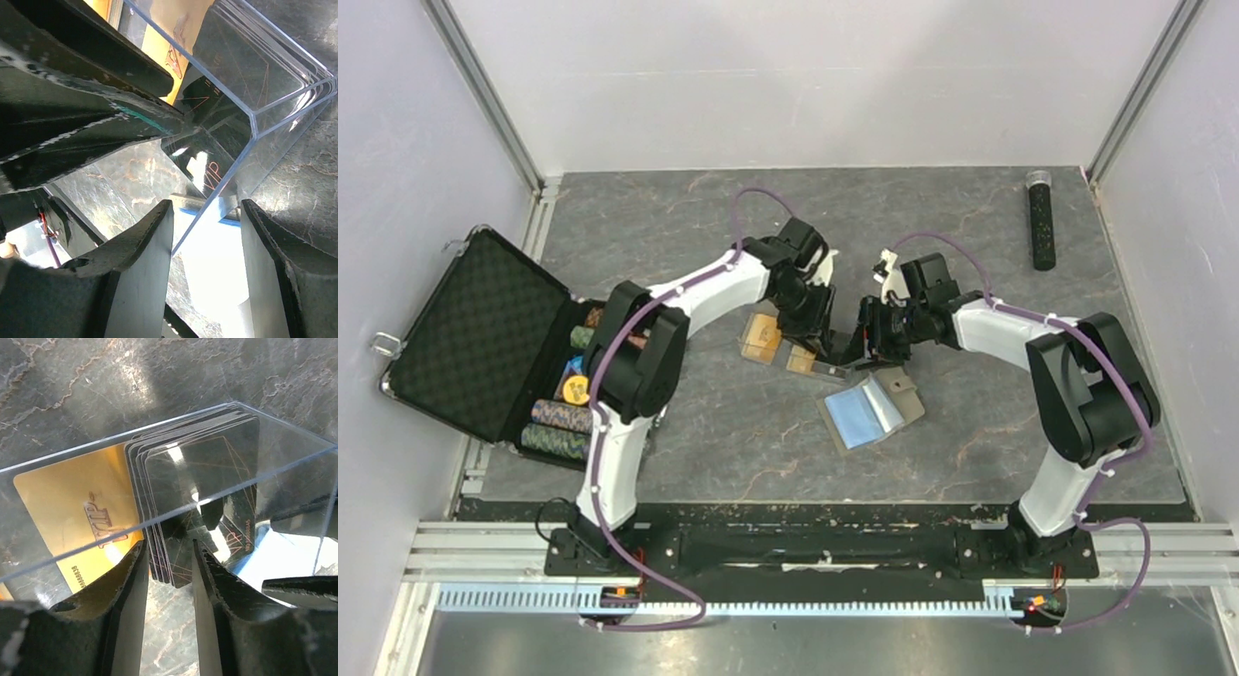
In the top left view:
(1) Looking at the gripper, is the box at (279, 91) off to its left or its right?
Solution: Right
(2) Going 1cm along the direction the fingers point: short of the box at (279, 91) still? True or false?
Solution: True
